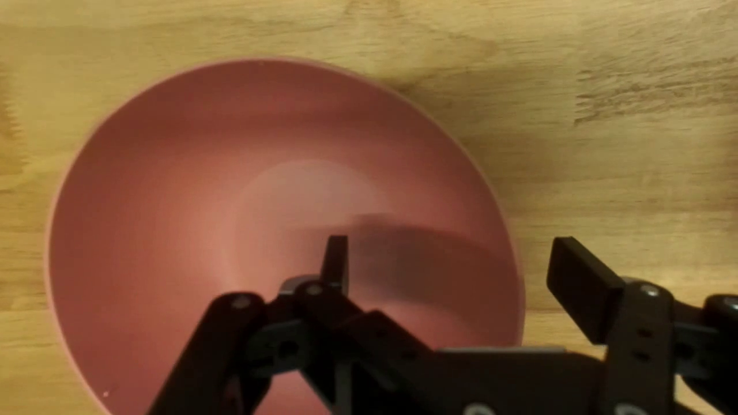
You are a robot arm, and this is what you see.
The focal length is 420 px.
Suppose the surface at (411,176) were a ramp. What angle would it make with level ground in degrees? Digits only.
44
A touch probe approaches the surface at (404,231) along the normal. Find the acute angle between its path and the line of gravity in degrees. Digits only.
17
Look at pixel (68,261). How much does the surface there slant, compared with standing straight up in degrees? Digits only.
21
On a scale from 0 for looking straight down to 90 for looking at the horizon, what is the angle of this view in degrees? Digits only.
16
